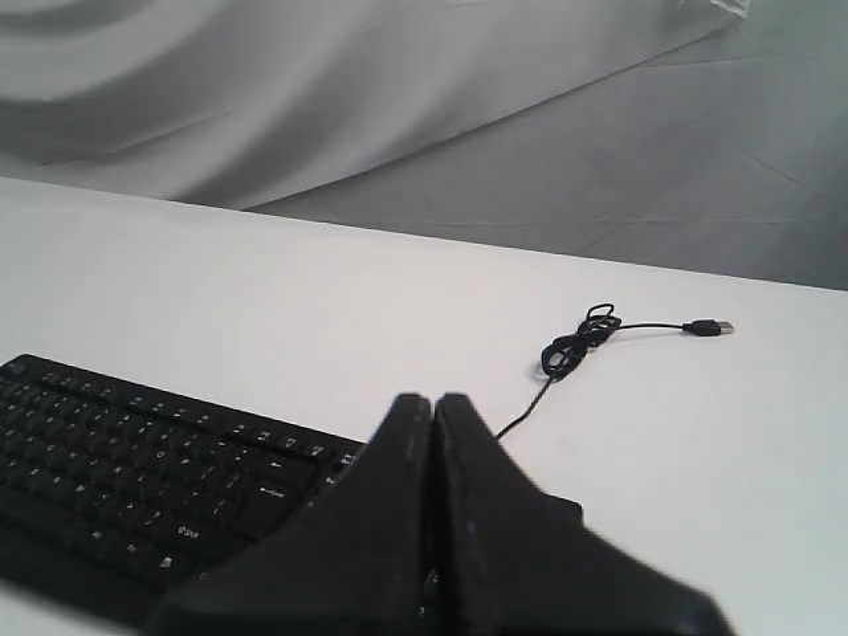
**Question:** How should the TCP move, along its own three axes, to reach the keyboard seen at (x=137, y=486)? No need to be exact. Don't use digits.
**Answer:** Left sixteen centimetres; down sixteen centimetres; forward twenty-one centimetres

